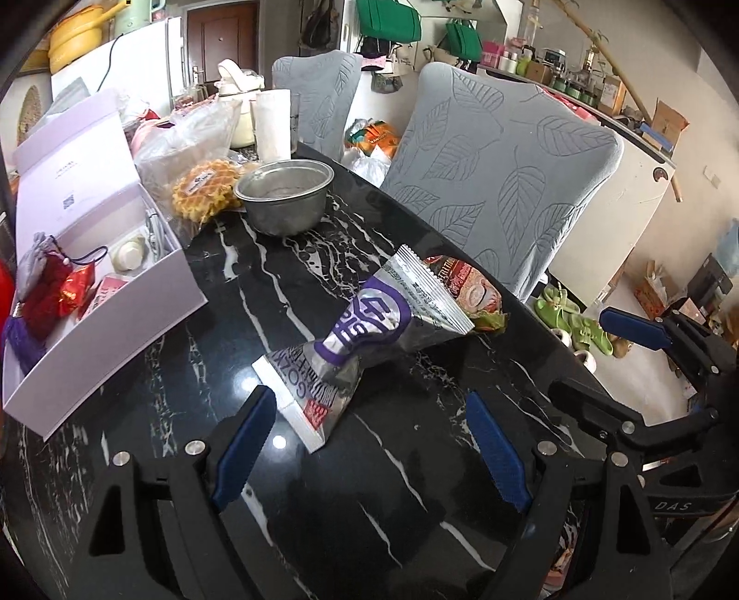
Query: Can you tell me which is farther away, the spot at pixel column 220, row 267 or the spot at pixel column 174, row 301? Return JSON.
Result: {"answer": "spot at pixel column 220, row 267"}
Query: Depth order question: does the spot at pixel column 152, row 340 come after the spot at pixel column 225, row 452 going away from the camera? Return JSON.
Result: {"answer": true}
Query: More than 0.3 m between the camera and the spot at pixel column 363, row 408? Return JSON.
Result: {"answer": false}
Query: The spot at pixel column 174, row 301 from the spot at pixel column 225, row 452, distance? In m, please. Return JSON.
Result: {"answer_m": 0.160}
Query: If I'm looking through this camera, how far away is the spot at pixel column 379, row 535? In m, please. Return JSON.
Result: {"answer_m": 0.118}
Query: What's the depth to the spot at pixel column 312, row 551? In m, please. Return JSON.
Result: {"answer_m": 0.109}
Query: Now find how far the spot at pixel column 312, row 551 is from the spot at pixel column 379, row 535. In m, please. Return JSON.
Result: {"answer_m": 0.038}
